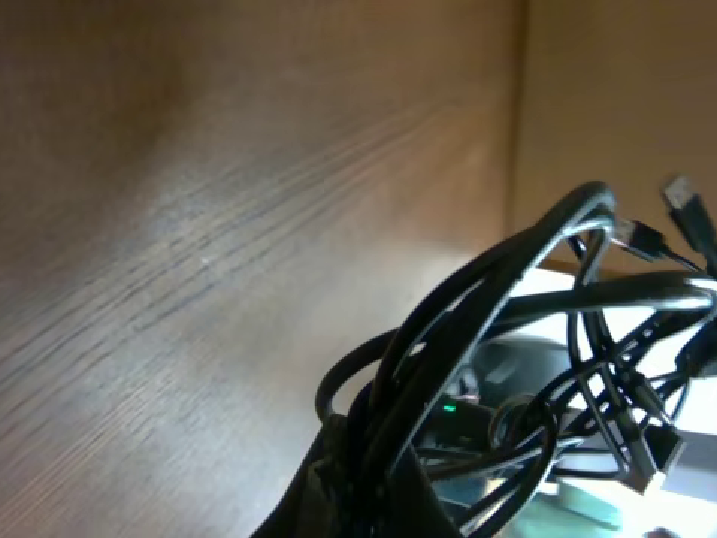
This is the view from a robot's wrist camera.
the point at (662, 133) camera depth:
79.1 centimetres
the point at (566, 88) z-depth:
82.2 centimetres
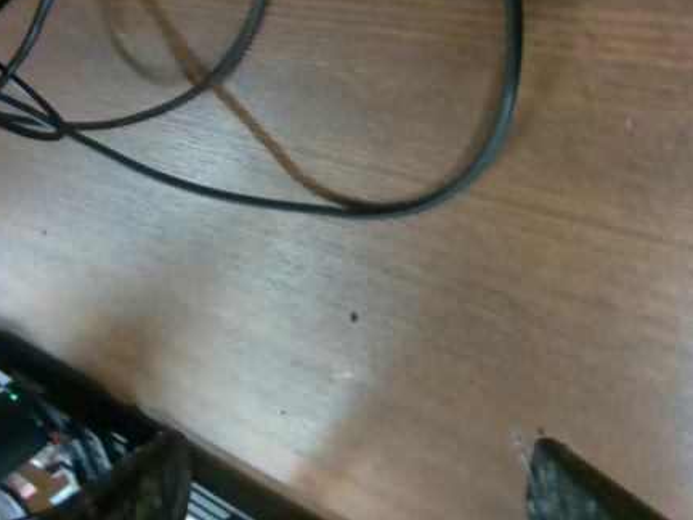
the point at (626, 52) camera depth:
12.6 centimetres
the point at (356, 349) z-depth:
23.3 centimetres
